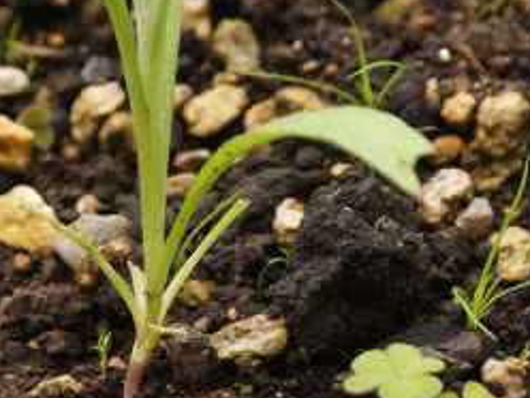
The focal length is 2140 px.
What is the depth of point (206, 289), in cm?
37.2
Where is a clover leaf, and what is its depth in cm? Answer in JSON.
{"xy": [396, 375], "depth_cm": 32.6}
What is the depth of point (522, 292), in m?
0.36
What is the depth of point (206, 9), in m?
0.42
